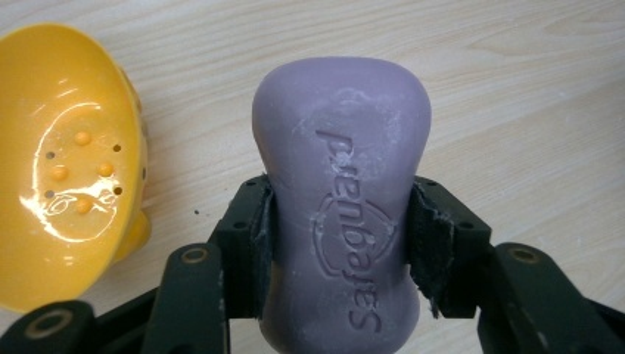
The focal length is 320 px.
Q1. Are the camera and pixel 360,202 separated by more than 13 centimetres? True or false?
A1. false

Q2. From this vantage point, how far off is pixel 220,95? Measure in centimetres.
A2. Looks like 21.2 centimetres.

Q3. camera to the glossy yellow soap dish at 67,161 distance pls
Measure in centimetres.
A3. Approximately 16.1 centimetres.

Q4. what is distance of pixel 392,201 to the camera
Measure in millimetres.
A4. The depth is 82 millimetres.

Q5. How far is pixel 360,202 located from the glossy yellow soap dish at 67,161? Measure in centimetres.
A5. It comes to 16.0 centimetres.

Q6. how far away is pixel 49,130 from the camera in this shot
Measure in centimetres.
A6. Around 16.3 centimetres.

